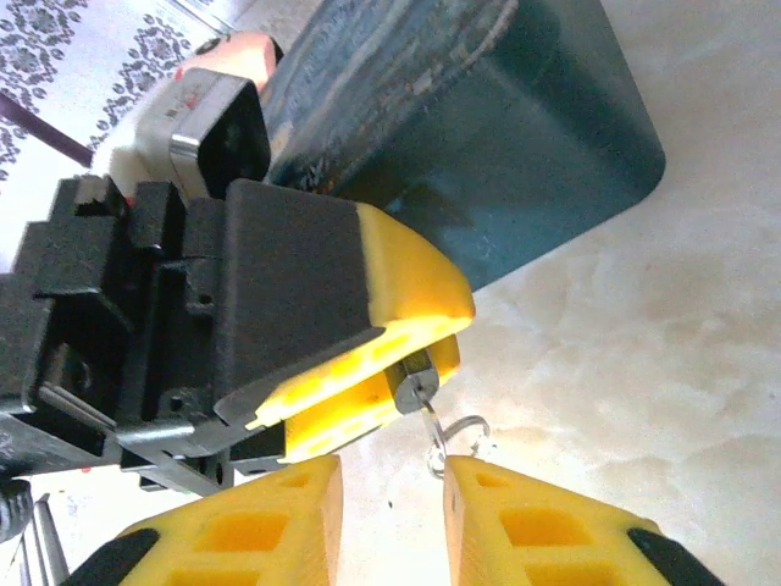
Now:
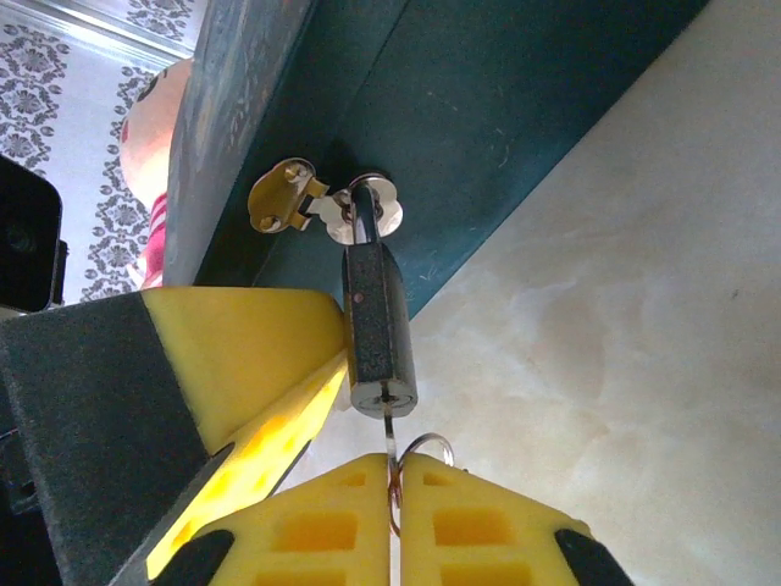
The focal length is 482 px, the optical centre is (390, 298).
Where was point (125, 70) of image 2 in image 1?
[147, 17]
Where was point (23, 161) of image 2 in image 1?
[26, 77]
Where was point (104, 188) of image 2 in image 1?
[101, 123]
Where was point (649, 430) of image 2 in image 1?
[586, 343]
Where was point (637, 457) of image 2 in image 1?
[576, 359]
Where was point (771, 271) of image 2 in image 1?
[669, 256]
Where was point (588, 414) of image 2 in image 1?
[549, 335]
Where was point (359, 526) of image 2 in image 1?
on the gripper
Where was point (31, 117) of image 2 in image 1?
[44, 37]
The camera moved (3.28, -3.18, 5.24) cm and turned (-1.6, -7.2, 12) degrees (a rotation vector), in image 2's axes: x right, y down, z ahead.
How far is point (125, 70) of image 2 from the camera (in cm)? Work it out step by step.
In image 1: (147, 17)
Lens distortion: small
With the camera's turn undone = (147, 17) rotated by (1.6, 7.2, -12) degrees = (165, 65)
Parallax in x = 165 − 125 = 40 px
Pixels from centre = 165 − 390 = -225 px
Depth = (focal length × move right − pixels from centre × move ahead) ÷ parallax = (482 × 3.28 − (-225) × 5.24) ÷ 40 = (1580.96 − (-1179)) ÷ 40 = 2759.96 ÷ 40 = 69.0 cm
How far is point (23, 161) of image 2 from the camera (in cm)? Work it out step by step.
In image 1: (26, 77)
Lens distortion: small
With the camera's turn undone = (26, 77) rotated by (1.6, 7.2, -12) degrees = (75, 149)
Parallax in x = 75 − 23 = 52 px
Pixels from centre = 75 − 390 = -315 px
Depth = (focal length × move right − pixels from centre × move ahead) ÷ parallax = (482 × 3.28 − (-315) × 5.24) ÷ 52 = (1580.96 − (-1650.6)) ÷ 52 = 3231.56 ÷ 52 = 62.1 cm
